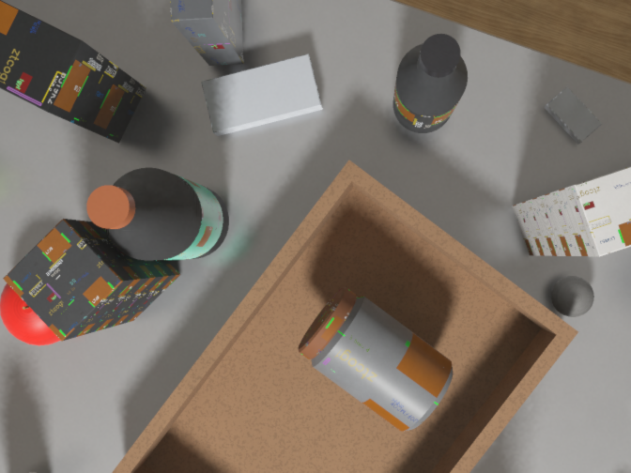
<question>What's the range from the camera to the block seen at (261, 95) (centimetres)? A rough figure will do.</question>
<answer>Looks like 90 centimetres.</answer>
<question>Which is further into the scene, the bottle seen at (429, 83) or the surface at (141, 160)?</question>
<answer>Probably the surface at (141, 160).</answer>
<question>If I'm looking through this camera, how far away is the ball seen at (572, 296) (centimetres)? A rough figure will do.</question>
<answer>Looks like 87 centimetres.</answer>
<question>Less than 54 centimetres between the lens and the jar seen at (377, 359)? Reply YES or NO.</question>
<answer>NO.</answer>
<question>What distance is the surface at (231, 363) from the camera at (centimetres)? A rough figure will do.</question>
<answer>Estimated at 92 centimetres.</answer>
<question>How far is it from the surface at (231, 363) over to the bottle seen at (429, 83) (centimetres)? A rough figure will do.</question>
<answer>It comes to 36 centimetres.</answer>
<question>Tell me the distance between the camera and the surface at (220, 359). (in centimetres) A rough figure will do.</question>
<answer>Around 90 centimetres.</answer>
